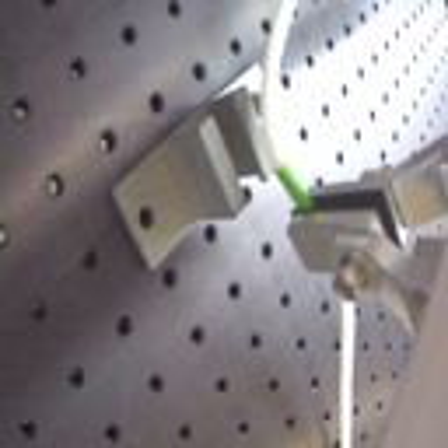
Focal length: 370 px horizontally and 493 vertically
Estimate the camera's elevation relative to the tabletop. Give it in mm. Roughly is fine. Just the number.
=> 137
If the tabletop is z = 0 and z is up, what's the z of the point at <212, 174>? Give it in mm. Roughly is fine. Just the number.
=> 26
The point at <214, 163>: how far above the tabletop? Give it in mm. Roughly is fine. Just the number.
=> 29
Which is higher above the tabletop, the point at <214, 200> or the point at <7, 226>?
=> point at <214, 200>
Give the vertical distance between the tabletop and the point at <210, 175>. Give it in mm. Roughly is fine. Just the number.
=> 25
